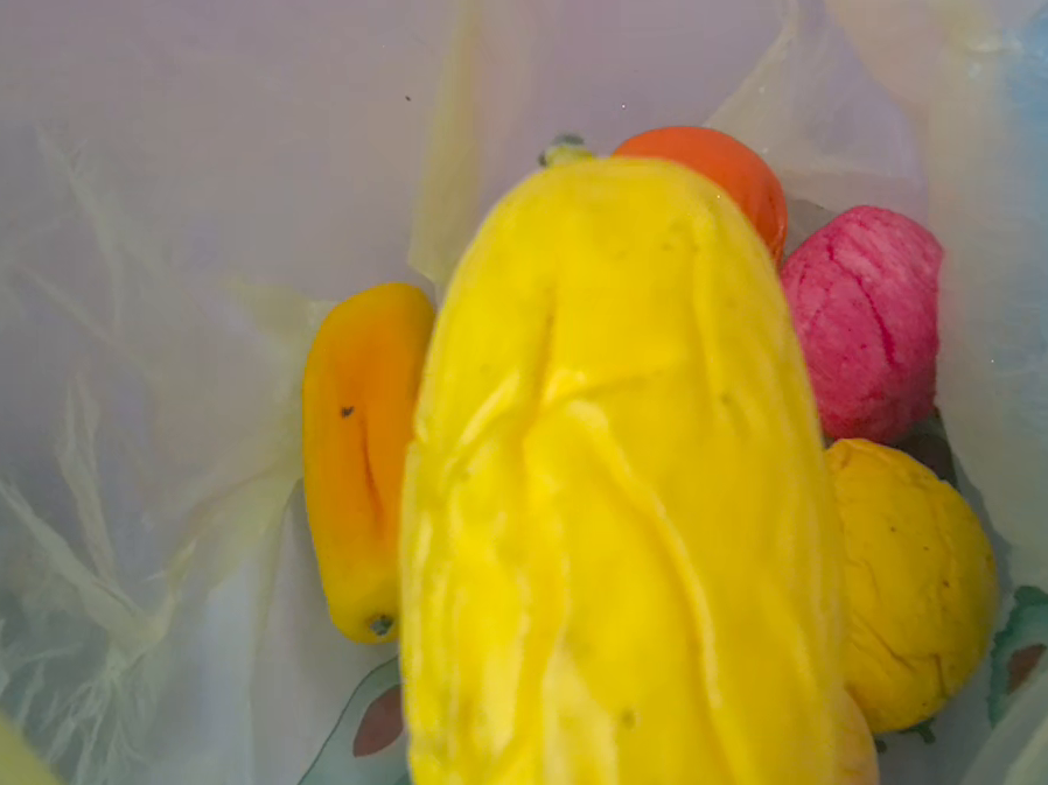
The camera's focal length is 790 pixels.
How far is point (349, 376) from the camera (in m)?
0.271
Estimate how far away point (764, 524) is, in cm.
6.7
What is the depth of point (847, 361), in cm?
22.6
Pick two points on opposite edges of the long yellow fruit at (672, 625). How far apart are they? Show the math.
Actual size ≈ 3.8 cm
Opposite edges: (405, 625), (840, 625)
Apparent size = 840 − 405 = 435 px
